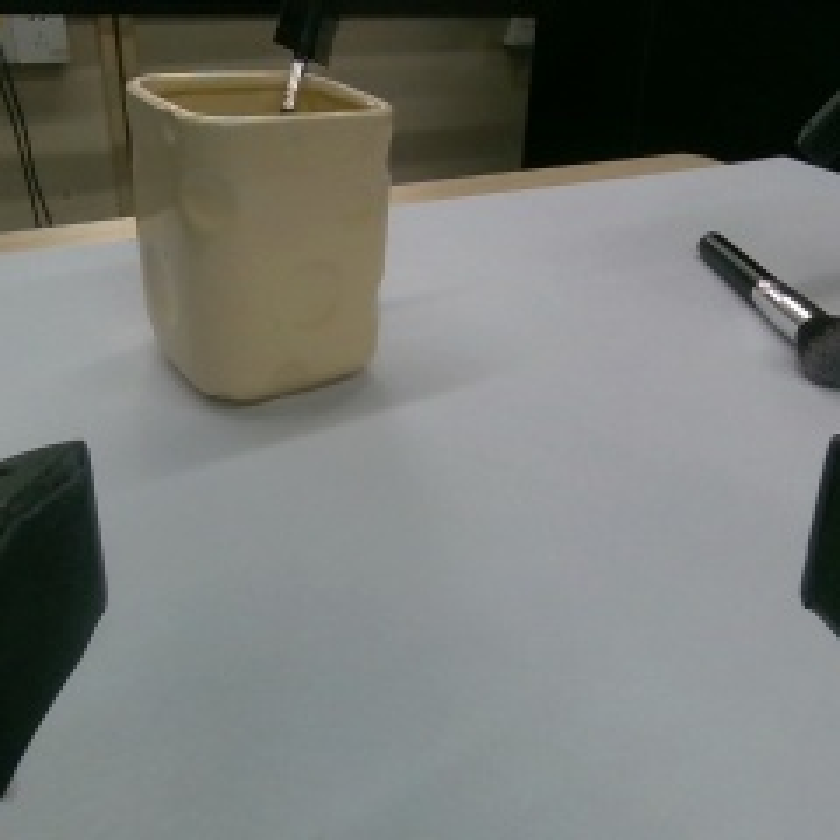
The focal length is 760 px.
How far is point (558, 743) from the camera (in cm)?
18.5
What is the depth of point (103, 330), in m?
0.346
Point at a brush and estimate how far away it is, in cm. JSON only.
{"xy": [796, 316], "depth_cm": 36.8}
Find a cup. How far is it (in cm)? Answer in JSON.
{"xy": [260, 229], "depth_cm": 25.8}
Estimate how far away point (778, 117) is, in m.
1.262
